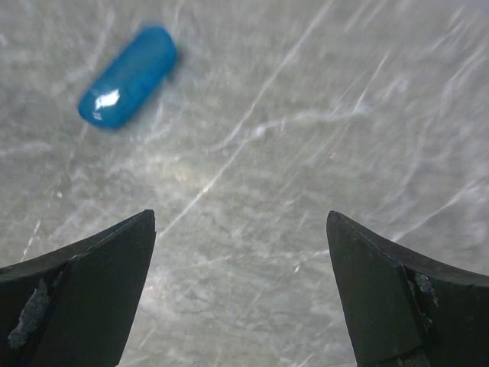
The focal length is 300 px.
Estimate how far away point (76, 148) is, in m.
0.41
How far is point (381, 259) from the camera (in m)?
0.09
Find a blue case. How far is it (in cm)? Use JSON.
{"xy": [136, 72], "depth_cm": 38.3}
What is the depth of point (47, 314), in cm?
7.2
